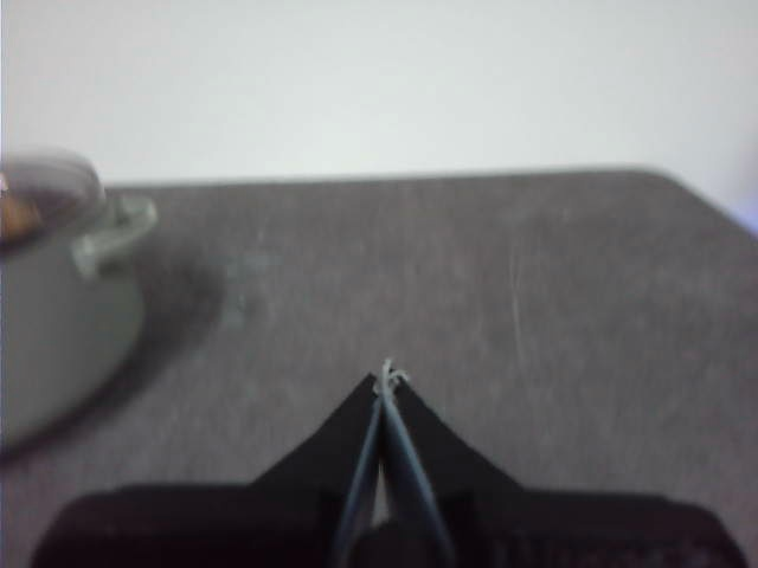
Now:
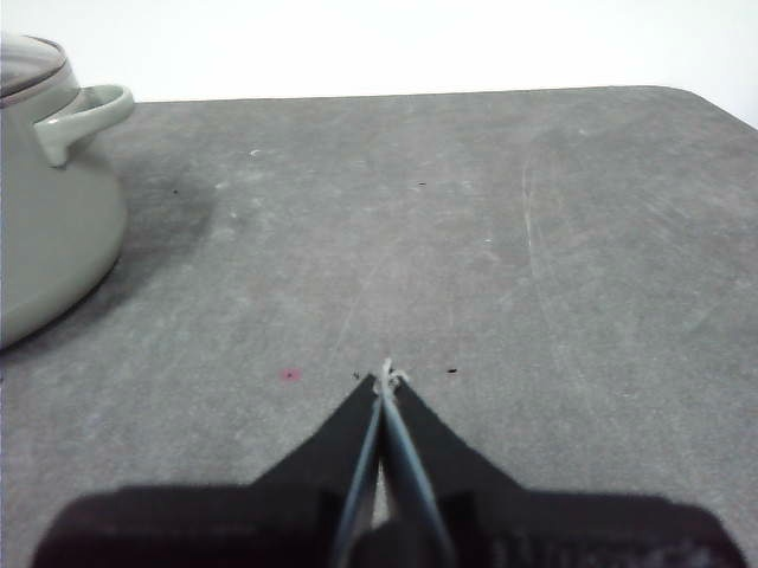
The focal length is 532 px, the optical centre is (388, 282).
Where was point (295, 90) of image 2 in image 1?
[299, 174]
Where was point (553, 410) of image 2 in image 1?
hidden
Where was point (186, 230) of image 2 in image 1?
[198, 316]
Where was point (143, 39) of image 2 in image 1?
[160, 130]
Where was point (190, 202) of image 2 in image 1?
[202, 288]
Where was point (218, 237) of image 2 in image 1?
[228, 324]
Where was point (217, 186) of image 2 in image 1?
[227, 272]
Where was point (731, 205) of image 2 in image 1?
[703, 290]
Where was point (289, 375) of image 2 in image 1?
hidden
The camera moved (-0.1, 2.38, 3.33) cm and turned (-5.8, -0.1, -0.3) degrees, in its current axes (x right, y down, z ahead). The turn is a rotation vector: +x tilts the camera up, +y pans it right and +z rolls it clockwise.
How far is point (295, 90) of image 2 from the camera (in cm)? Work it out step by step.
In image 1: (299, 174)
Lens distortion: small
Corrected for the turn = (299, 174) rotated by (5.8, 0.1, 0.3) degrees = (298, 116)
Disparity in y = 116 - 90 = 26 px
Pixels from centre = 116 - 282 = -166 px
Depth = (focal length * move down - pixels from centre * move ahead) / disparity = (532 * 2.38 - (-166) * 3.33) / 26 = (1266.16 - (-552.78)) / 26 = 1818.94 / 26 = 70.0 cm
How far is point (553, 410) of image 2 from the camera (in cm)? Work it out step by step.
In image 1: hidden, so can't triangulate
Depth by eye ≈ 26.6 cm
